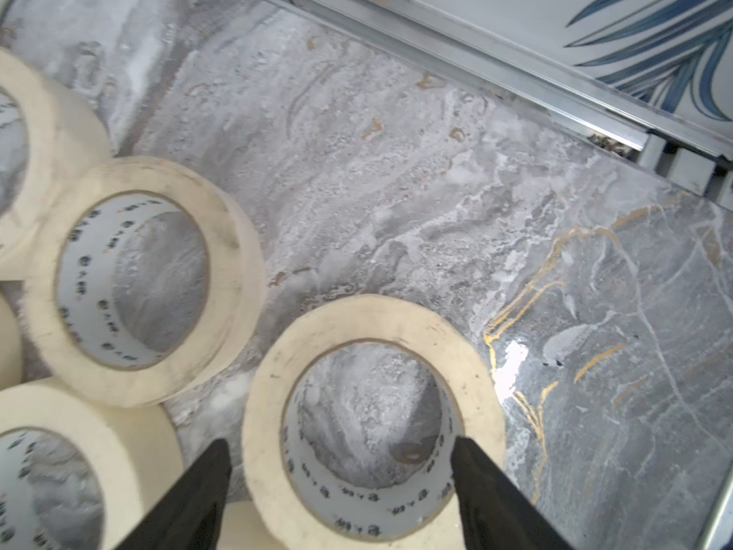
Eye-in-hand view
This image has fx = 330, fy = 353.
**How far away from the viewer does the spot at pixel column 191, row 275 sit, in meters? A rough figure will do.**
The camera is 0.19m from the spot at pixel column 191, row 275.

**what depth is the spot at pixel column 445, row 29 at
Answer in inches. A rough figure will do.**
It's about 9in away.

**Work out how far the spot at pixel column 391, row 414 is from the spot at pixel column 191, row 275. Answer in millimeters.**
The distance is about 136mm.

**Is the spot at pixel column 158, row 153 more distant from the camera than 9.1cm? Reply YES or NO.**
YES.

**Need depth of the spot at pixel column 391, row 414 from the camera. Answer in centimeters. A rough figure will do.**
About 18cm.

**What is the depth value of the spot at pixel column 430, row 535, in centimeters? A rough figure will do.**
Roughly 14cm.

